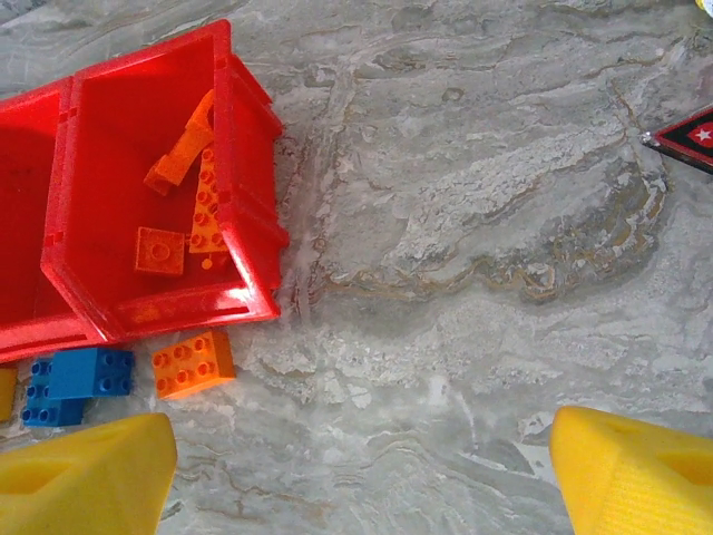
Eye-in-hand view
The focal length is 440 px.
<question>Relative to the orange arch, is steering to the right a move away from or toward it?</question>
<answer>away from</answer>
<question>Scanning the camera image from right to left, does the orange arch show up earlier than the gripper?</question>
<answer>no</answer>
